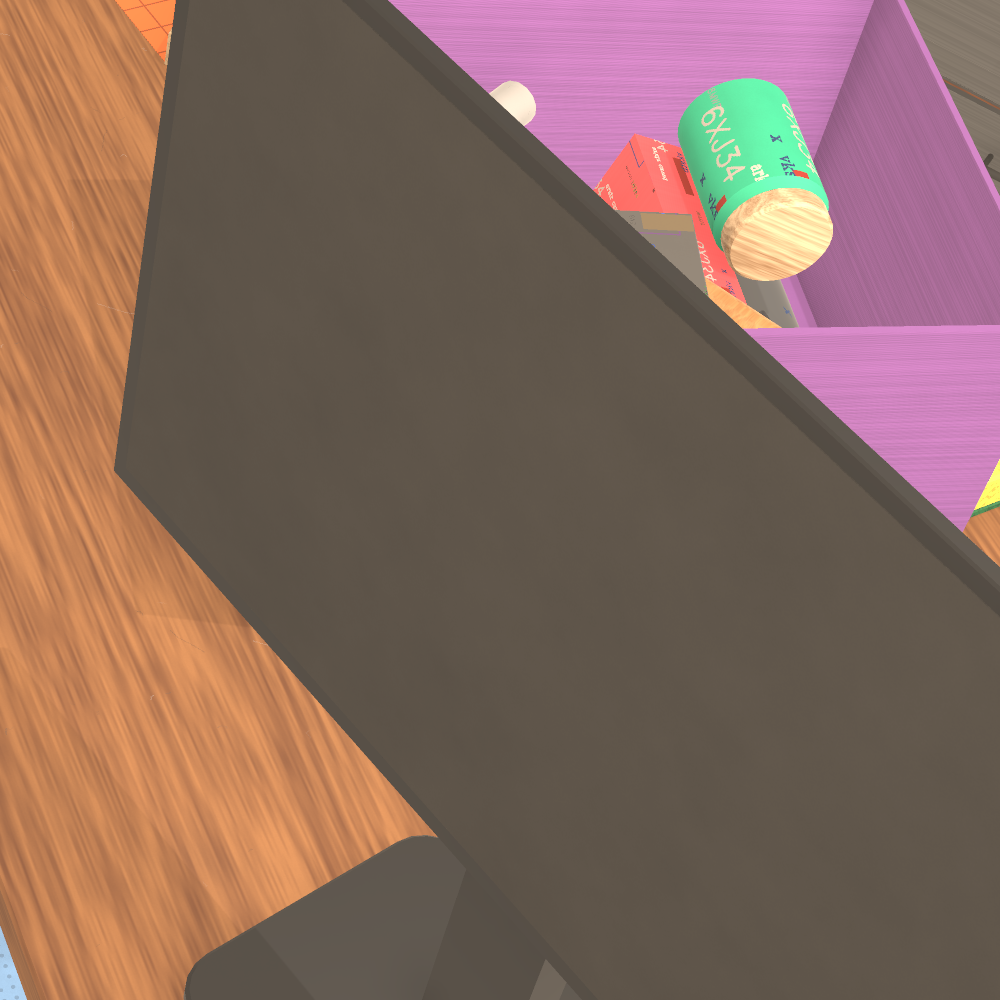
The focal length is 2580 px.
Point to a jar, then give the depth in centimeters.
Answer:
(755, 179), 142.6 centimeters

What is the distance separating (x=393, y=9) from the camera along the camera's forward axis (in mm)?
933

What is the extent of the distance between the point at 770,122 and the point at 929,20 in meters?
1.604

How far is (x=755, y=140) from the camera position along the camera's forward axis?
56.82 inches

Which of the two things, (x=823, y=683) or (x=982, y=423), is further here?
(x=982, y=423)

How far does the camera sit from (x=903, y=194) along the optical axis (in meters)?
1.507

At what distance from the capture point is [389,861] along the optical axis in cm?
129.0

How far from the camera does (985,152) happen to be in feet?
10.576

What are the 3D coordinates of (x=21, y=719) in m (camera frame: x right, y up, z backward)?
(-0.244, -0.112, -1.315)

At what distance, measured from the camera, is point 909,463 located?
55.04 inches

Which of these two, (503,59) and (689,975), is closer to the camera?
(689,975)

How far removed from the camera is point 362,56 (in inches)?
37.33

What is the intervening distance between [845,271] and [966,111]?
169.0cm

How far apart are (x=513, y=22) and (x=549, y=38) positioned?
0.088ft

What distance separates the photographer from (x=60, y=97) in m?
1.637

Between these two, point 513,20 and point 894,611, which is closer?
point 894,611

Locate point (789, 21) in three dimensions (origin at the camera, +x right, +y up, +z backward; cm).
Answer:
(17.2, 28.5, -153.5)

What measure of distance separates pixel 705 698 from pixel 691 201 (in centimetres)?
59.9
